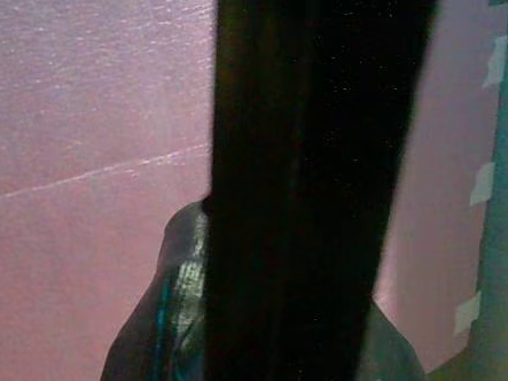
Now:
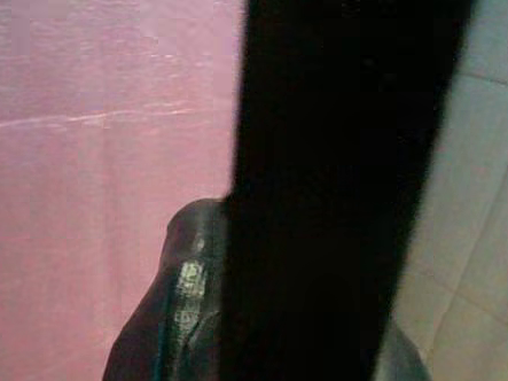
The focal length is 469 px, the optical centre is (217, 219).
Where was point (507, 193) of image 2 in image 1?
out of view
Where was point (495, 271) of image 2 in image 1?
out of view
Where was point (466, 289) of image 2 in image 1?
out of view
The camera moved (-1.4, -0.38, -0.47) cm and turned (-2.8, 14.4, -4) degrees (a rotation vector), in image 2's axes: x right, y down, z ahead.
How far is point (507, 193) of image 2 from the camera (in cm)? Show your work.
Same point in image 1: out of view, so can't triangulate
Depth by eye ≈ 45.9 cm
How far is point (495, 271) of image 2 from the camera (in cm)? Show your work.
Same point in image 1: out of view, so can't triangulate
Depth by eye ≈ 49.2 cm
